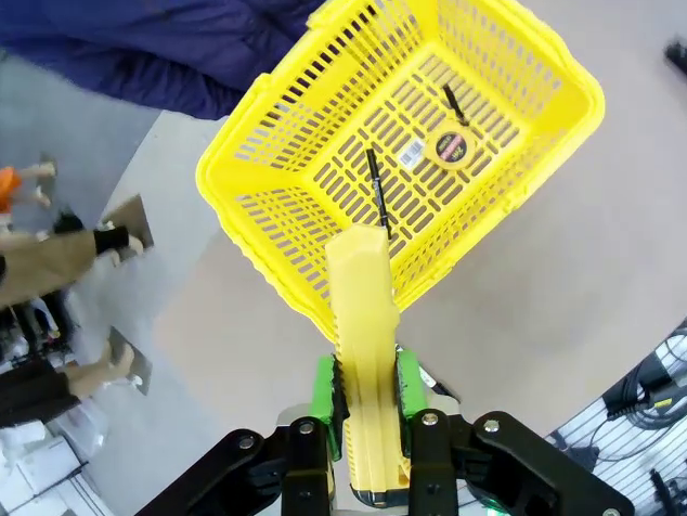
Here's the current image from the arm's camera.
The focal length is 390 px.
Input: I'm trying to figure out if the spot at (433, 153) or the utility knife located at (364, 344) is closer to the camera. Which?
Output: The utility knife located at (364, 344).
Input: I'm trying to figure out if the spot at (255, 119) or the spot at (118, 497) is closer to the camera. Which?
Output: The spot at (255, 119).
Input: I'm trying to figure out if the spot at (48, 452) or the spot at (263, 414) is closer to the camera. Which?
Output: The spot at (263, 414).
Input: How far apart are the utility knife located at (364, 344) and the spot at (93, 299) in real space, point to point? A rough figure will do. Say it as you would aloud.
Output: Two hundred fifty-two centimetres.
